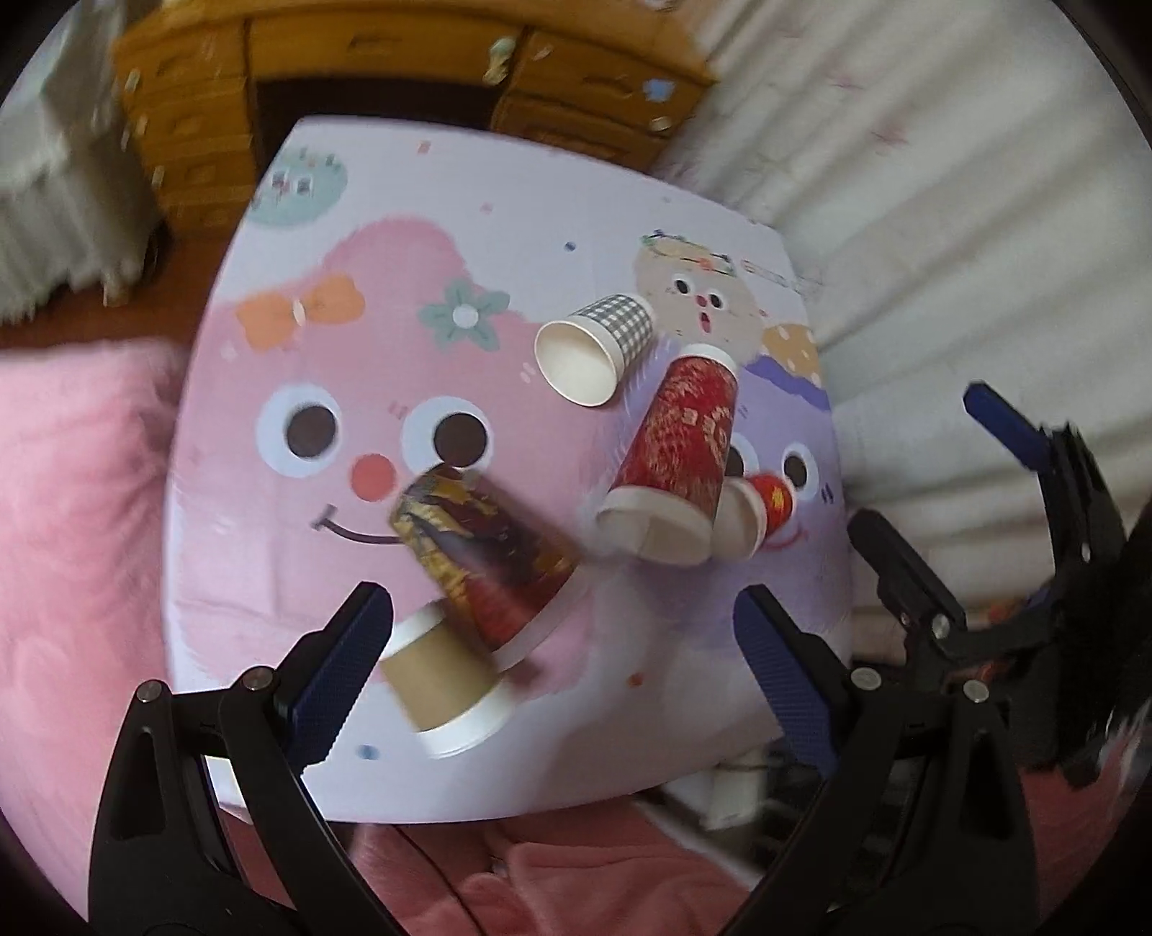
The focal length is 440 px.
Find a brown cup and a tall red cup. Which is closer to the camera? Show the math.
Brown cup: at (441, 676), depth ≈ 23.9 cm
Tall red cup: at (677, 460), depth ≈ 31.5 cm
Depths: 23.9 < 31.5
Answer: brown cup
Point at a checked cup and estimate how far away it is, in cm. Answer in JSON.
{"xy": [598, 347], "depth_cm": 33.7}
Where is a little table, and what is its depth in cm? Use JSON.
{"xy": [237, 402], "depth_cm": 28.8}
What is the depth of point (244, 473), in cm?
27.9
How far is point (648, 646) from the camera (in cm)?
35.8
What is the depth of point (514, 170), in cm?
44.9
